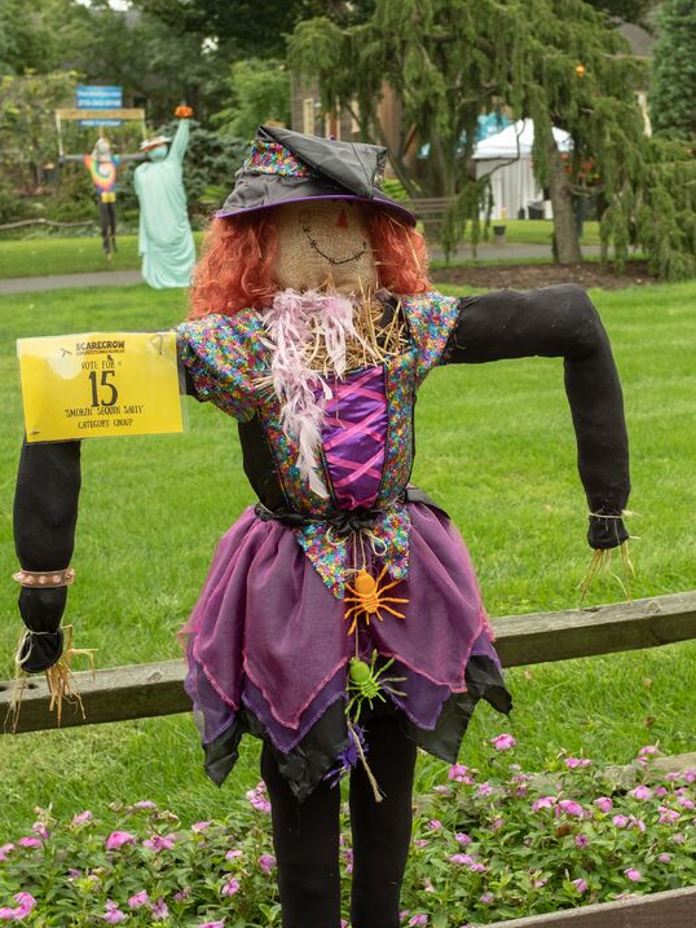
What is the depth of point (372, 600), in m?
2.465
